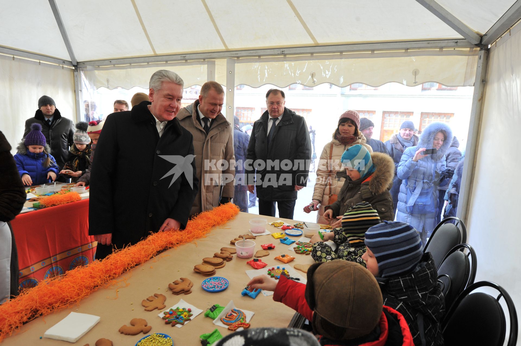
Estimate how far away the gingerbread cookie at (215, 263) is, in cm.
153.2
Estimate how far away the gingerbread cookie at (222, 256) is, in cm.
161.7
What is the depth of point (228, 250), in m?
1.706
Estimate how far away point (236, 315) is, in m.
1.104
